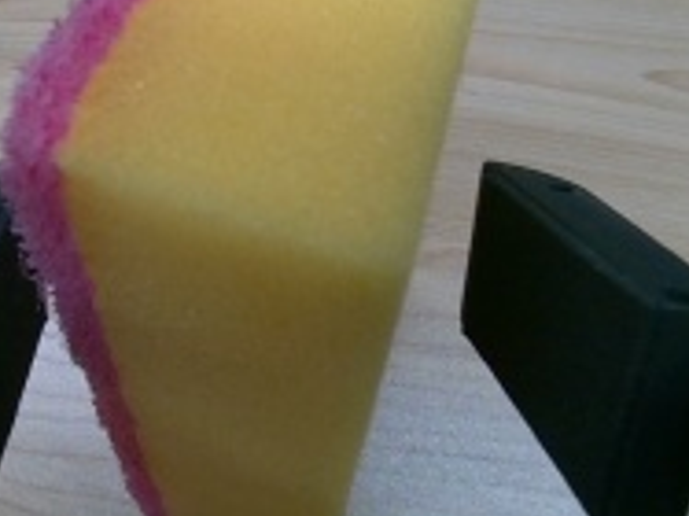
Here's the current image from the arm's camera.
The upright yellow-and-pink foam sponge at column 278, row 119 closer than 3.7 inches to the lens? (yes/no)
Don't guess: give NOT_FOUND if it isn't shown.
yes

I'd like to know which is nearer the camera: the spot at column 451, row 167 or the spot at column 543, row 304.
the spot at column 543, row 304

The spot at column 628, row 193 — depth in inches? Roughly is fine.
8 inches

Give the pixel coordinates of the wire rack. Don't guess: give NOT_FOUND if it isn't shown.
NOT_FOUND

